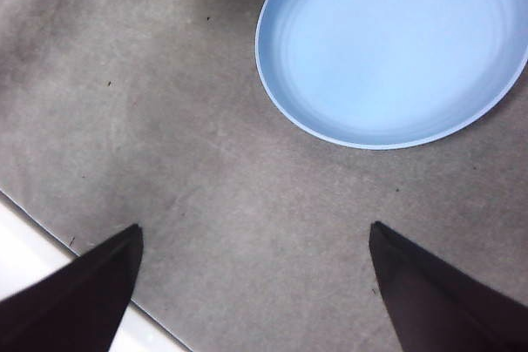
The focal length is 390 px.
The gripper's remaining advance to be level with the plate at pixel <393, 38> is 21.6 cm.
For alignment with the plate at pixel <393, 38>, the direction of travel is right.
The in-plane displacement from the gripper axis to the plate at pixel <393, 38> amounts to 10.8 cm to the right and 3.5 cm up.
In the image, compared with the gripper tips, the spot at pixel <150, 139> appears higher.
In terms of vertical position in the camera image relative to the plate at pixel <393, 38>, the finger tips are further down.
